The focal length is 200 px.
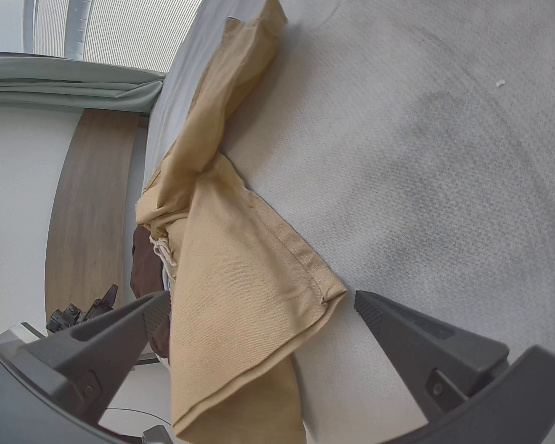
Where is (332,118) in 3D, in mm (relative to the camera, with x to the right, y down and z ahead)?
(34, -60, 105)

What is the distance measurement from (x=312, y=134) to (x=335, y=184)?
1.47 inches

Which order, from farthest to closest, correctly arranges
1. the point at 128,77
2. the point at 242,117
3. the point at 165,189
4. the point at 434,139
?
the point at 128,77, the point at 165,189, the point at 242,117, the point at 434,139

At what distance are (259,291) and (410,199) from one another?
0.092m

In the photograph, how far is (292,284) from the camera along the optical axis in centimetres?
11.5

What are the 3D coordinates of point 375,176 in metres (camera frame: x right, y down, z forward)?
(0.048, -0.021, 0.089)

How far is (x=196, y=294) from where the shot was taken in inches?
4.95

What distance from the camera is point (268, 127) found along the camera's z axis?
0.493 ft

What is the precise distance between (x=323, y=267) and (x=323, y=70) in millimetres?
126

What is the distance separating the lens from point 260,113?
0.156m

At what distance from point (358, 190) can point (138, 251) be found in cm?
60.2

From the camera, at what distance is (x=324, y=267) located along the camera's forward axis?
11.3 cm

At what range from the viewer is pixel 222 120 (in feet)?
0.490

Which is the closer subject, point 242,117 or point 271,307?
point 271,307

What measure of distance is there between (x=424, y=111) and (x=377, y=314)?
0.295 ft

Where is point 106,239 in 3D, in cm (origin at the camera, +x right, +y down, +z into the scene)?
(-82.0, 11.0, 75.2)

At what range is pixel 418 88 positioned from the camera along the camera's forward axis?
6.7 centimetres

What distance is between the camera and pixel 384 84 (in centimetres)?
7.9

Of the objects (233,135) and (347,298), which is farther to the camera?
(233,135)

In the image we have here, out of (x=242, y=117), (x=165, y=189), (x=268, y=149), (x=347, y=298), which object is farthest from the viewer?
(x=165, y=189)

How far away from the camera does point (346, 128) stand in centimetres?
9.8

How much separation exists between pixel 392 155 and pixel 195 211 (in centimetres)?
17.0

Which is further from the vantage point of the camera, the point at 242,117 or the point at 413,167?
the point at 242,117
